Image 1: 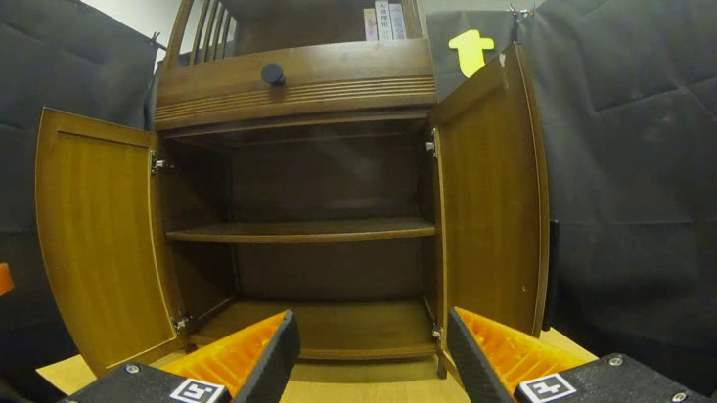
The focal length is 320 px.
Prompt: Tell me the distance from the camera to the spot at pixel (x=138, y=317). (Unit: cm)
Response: Its depth is about 42.4 centimetres.

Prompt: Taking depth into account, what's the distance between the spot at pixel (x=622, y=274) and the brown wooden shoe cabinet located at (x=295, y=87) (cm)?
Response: They're about 96.0 centimetres apart.

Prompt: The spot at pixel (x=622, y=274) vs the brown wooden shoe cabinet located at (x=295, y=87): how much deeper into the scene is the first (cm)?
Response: It's 11.9 centimetres deeper.

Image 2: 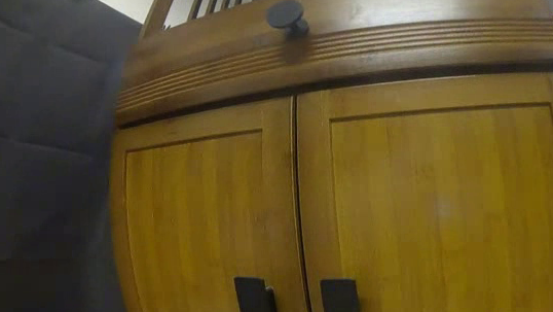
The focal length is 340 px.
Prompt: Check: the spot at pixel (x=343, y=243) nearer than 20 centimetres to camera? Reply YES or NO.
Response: NO.

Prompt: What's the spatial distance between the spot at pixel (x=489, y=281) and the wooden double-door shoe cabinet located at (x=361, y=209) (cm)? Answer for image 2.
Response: It's about 13.2 centimetres.

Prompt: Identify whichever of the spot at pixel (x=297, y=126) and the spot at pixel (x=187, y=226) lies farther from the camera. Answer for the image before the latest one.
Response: The spot at pixel (x=187, y=226) is the more distant one.

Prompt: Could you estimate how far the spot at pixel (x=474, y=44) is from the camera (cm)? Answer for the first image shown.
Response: About 112.6 centimetres from the camera.

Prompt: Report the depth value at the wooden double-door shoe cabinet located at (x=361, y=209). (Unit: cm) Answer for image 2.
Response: About 26.8 centimetres.

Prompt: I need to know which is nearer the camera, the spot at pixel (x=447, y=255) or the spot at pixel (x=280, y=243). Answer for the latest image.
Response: The spot at pixel (x=447, y=255) is closer.

